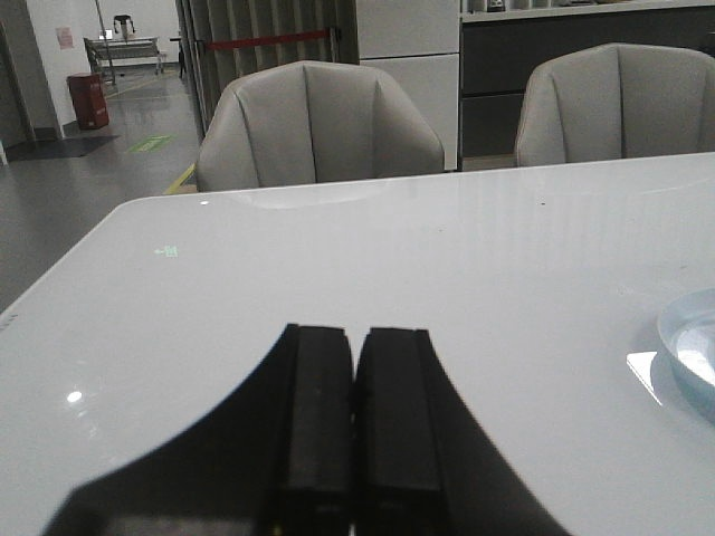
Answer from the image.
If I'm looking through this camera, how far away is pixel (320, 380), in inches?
3.7 inches
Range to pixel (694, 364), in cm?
40.1 centimeters
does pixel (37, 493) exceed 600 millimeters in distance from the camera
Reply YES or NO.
NO
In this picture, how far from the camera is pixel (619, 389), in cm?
38.5 centimeters
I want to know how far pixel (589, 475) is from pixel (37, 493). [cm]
32.9 centimeters
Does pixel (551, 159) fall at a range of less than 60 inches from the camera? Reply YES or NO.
YES
